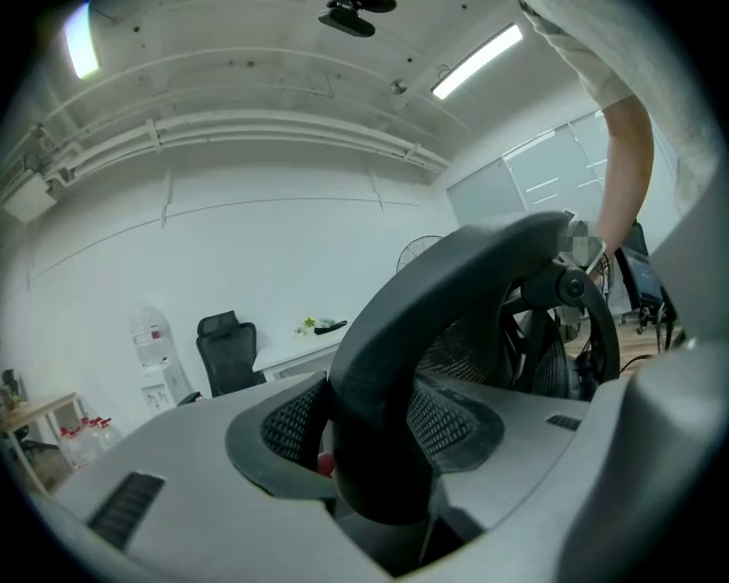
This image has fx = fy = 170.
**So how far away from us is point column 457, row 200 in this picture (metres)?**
2.806 m

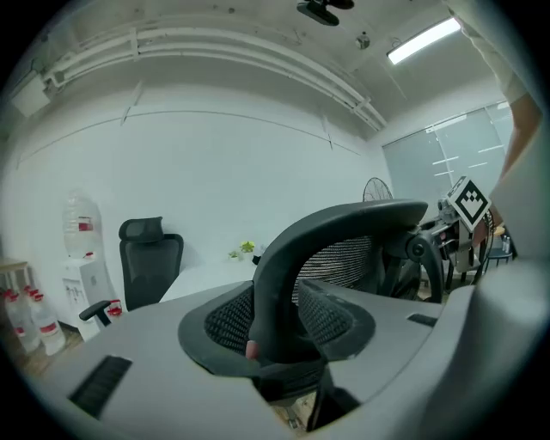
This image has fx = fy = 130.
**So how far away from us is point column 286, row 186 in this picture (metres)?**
1.342 m

